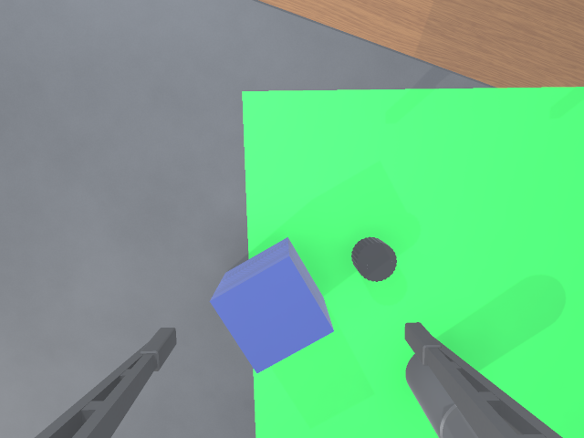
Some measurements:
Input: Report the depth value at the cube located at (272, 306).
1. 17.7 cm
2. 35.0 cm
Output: 1
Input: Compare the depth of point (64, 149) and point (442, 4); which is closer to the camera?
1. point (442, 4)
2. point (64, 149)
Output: 2
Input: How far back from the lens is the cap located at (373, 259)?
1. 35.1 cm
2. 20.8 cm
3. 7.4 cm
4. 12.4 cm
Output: 2
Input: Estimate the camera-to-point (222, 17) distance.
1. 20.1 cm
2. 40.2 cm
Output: 1
